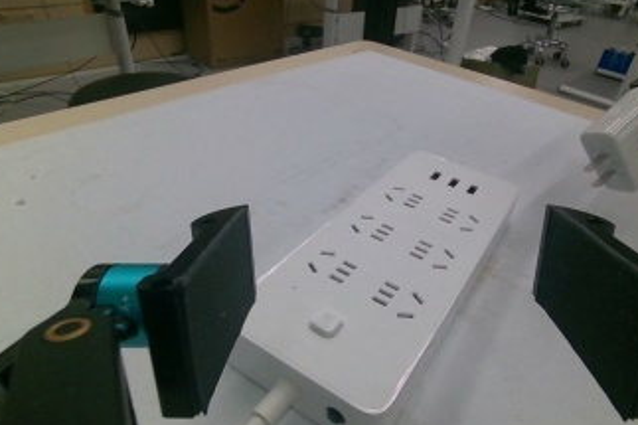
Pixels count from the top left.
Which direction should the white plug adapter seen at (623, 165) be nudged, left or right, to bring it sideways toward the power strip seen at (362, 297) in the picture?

left

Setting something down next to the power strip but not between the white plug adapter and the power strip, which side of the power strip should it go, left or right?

left

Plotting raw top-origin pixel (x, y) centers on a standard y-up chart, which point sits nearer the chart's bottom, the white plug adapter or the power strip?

the white plug adapter

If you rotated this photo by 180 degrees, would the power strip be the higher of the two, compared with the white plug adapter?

yes

